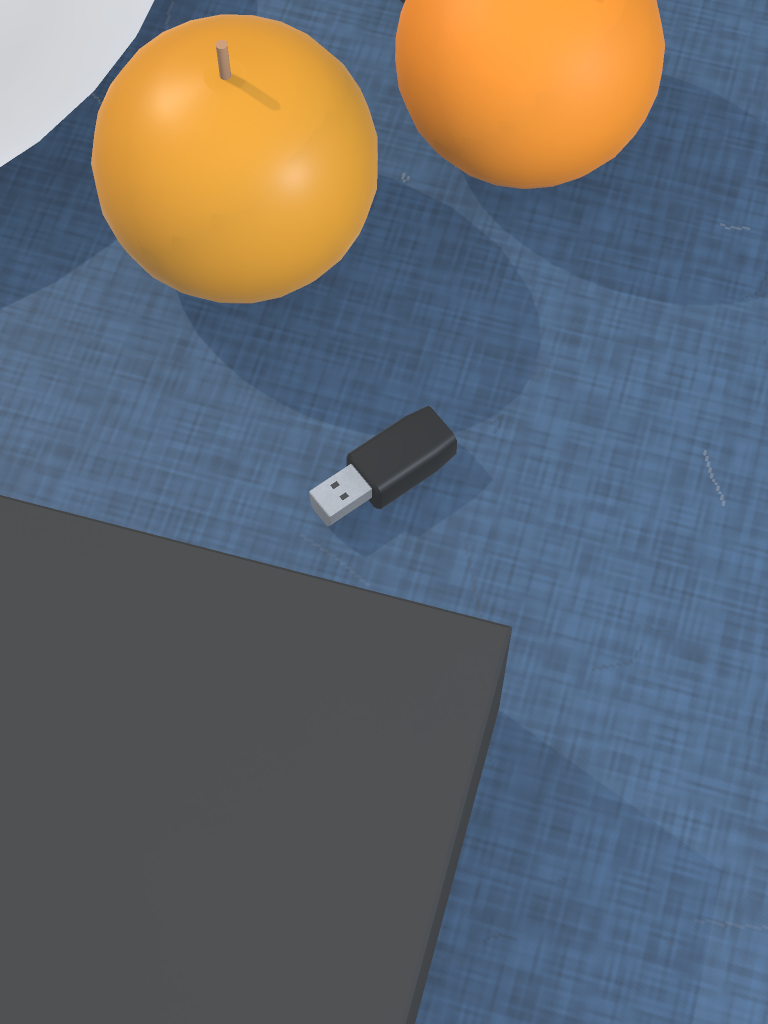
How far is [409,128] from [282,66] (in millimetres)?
72

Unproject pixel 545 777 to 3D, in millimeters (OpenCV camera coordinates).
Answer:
(35, 57, 389)

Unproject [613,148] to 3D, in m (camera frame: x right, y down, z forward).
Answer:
(0.054, -0.086, 0.428)

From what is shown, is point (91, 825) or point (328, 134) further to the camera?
point (328, 134)

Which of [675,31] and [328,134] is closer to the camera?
[328,134]

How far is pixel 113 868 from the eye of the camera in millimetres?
331

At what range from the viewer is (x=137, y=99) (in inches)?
15.65

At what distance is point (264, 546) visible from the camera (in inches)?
16.24

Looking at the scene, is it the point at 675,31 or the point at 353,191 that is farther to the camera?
the point at 675,31

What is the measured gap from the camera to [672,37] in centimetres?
47.6

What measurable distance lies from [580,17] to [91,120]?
133 mm

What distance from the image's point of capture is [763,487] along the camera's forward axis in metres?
0.42

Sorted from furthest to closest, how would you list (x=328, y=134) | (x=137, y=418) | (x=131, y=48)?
(x=131, y=48)
(x=137, y=418)
(x=328, y=134)

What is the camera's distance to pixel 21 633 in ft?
1.15

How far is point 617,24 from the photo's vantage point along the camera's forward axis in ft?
1.34

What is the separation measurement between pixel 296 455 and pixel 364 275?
5.2 cm

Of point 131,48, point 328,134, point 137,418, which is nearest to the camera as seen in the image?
point 328,134

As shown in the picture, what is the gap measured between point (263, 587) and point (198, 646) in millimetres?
17

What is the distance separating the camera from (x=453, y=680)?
34.6 centimetres

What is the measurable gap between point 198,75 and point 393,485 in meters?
0.10

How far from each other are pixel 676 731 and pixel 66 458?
15.3 centimetres

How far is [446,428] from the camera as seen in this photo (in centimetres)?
41.3

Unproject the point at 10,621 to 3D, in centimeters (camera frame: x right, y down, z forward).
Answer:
(-7.3, 2.1, 35.2)
